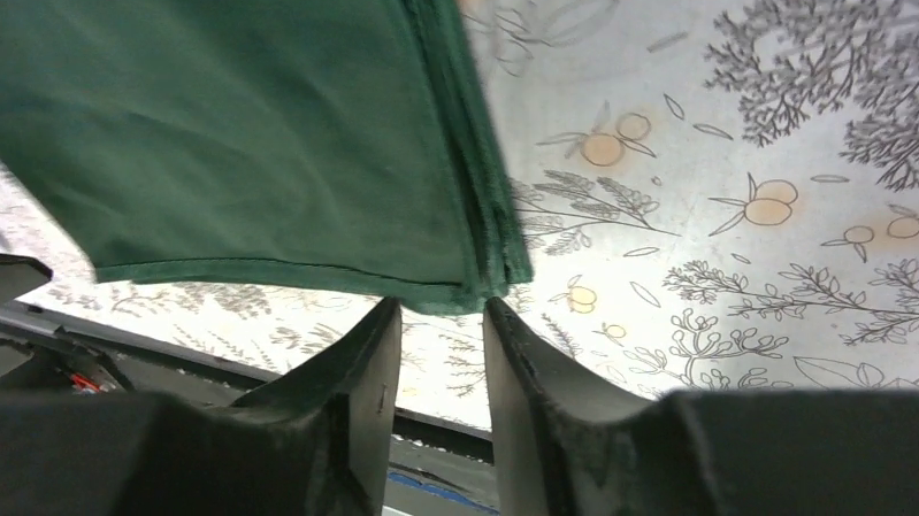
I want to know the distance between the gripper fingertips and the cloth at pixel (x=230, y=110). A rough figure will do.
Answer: 0.11 m
